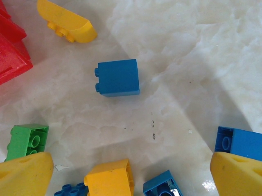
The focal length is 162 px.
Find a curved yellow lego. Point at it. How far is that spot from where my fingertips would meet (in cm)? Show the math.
Where the fingertips would meet: at (131, 160), depth ≈ 9.3 cm
Curved yellow lego: at (67, 25), depth ≈ 16.6 cm
Ahead = object depth − fingertip depth = 16.6 − 9.3 = 7.3 cm
Right of the fingertips ≈ -6.6 cm
Down from the fingertips ≈ -11.3 cm
Distance = √(ahead² + right² + down²) = √(7.3² + (-6.6)² + (-11.3)²) = 15.0 cm
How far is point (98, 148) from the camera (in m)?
0.184
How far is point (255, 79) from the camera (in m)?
0.177
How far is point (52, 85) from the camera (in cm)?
19.5
